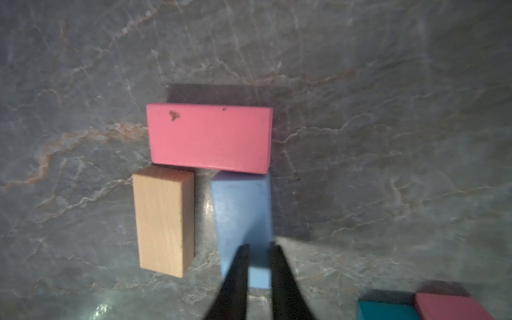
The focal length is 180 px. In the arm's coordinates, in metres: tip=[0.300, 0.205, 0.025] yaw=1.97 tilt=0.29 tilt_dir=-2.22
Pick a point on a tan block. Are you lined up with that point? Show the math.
Tan block: pixel (162, 186)
Where the gripper would land: (257, 258)
Gap right in the image ≈ -0.053 m
Gap up in the image ≈ 0.034 m
Image right, in the arm's axes = (cos(yaw), sin(yaw)) = (cos(1.97), sin(1.97)) = (-0.389, 0.921)
Image up, in the arm's axes = (-sin(yaw), cos(yaw)) = (-0.921, -0.389)
Move = gap right × image right + gap up × image up = -0.053 × (-0.389, 0.921) + 0.034 × (-0.921, -0.389) = (-0.011, -0.062) m
New position = tip + move = (0.300, 0.205) + (-0.011, -0.062) = (0.289, 0.143) m
Length of the move = √((-0.011)² + (-0.062)²) = 0.063 m
Lined up (within 0.02 m)? 0.063 ≥ 0.02, so no
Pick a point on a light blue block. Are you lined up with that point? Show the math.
Light blue block: pixel (242, 206)
Where the gripper would land: (257, 258)
Gap right in the image ≈ -0.007 m
Gap up in the image ≈ 0.029 m
Image right, in the arm's axes = (cos(yaw), sin(yaw)) = (cos(1.97), sin(1.97)) = (-0.389, 0.921)
Image up, in the arm's axes = (-sin(yaw), cos(yaw)) = (-0.921, -0.389)
Move = gap right × image right + gap up × image up = -0.007 × (-0.389, 0.921) + 0.029 × (-0.921, -0.389) = (-0.024, -0.018) m
New position = tip + move = (0.300, 0.205) + (-0.024, -0.018) = (0.276, 0.187) m
Length of the move = √((-0.024)² + (-0.018)²) = 0.030 m
Lined up (within 0.02 m)? 0.030 ≥ 0.02, so no
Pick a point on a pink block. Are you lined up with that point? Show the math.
Pink block: pixel (214, 137)
Where the gripper would land: (257, 258)
Gap right in the image ≈ -0.022 m
Gap up in the image ≈ 0.059 m
Image right, in the arm's axes = (cos(yaw), sin(yaw)) = (cos(1.97), sin(1.97)) = (-0.389, 0.921)
Image up, in the arm's axes = (-sin(yaw), cos(yaw)) = (-0.921, -0.389)
Move = gap right × image right + gap up × image up = -0.022 × (-0.389, 0.921) + 0.059 × (-0.921, -0.389) = (-0.046, -0.043) m
New position = tip + move = (0.300, 0.205) + (-0.046, -0.043) = (0.254, 0.162) m
Length of the move = √((-0.046)² + (-0.043)²) = 0.063 m
Lined up (within 0.02 m)? 0.063 ≥ 0.02, so no
